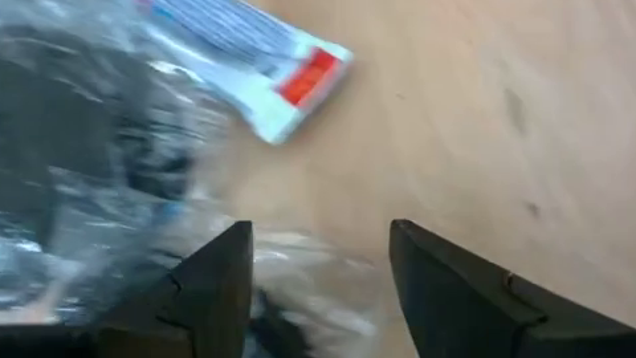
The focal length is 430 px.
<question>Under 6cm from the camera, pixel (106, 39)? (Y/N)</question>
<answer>N.</answer>
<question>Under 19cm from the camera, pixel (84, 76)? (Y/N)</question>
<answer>Y.</answer>
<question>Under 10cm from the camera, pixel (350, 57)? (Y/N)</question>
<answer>N.</answer>
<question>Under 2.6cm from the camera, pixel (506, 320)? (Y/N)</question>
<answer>N.</answer>
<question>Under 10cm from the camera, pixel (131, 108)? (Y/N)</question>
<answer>N.</answer>
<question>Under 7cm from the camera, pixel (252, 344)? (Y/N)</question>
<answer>N.</answer>
